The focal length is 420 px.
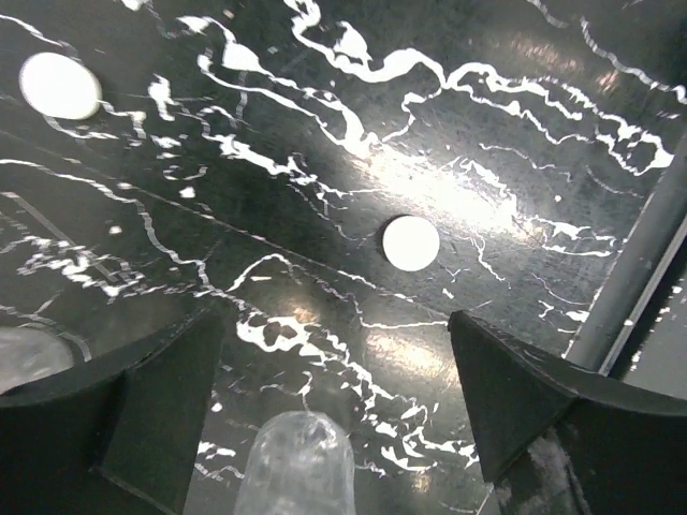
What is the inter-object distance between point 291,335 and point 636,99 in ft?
0.810

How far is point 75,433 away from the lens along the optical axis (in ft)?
0.231

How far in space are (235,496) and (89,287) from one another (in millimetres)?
167

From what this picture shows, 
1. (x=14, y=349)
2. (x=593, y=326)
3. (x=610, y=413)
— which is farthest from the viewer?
(x=593, y=326)

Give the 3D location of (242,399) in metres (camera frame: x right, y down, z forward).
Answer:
(-0.066, 0.089, 0.267)

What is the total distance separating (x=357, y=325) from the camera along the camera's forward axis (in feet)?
0.855

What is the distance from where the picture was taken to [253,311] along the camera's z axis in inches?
10.09

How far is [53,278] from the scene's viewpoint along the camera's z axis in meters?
0.248

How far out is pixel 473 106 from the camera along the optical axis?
0.237 metres

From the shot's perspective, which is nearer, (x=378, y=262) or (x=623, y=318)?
(x=378, y=262)

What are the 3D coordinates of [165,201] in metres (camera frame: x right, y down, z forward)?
(-0.104, -0.035, 0.241)

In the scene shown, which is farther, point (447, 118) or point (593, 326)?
point (593, 326)

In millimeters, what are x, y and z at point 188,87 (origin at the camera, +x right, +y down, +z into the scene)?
(-87, -96, 230)

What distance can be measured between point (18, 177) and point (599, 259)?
0.348 metres

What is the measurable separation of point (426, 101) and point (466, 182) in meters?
0.052

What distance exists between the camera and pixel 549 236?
0.254 m

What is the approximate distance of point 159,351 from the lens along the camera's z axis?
99 millimetres

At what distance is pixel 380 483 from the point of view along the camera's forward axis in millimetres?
284

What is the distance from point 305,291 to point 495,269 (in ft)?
0.385

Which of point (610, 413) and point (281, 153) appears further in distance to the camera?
point (281, 153)

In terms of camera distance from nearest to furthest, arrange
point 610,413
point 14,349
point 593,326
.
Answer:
point 610,413 → point 14,349 → point 593,326

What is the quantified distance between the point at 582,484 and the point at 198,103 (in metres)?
0.238

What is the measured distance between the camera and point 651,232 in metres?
0.261
